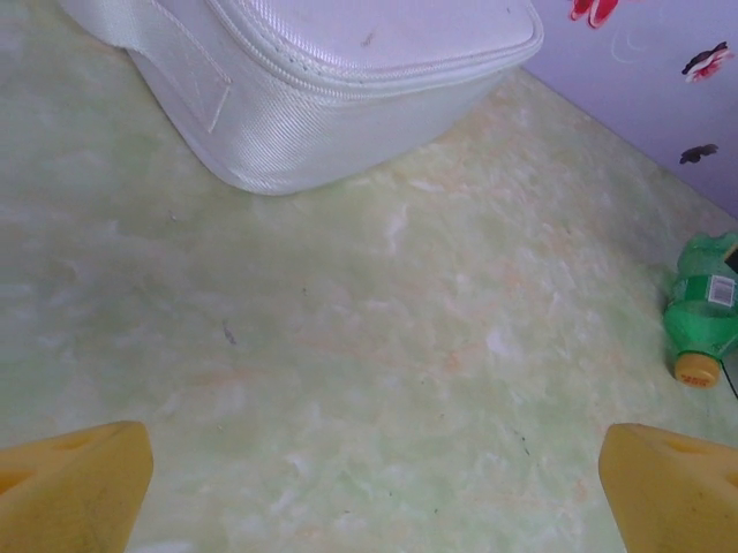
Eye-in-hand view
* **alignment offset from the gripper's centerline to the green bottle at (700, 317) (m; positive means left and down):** -0.278, 0.145
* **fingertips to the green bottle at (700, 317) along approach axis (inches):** 10.0
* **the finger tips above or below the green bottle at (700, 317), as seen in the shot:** below
